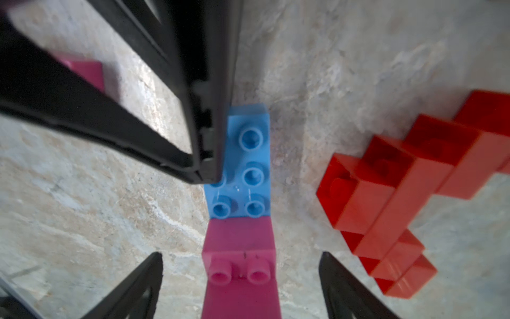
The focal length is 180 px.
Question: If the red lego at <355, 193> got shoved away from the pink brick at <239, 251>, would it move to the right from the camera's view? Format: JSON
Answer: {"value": "yes"}

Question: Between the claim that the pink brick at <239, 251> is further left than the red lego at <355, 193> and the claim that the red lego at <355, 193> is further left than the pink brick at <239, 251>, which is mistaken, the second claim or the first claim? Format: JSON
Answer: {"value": "the second claim"}

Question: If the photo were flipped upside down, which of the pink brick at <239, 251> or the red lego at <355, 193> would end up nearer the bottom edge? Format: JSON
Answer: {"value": "the red lego"}

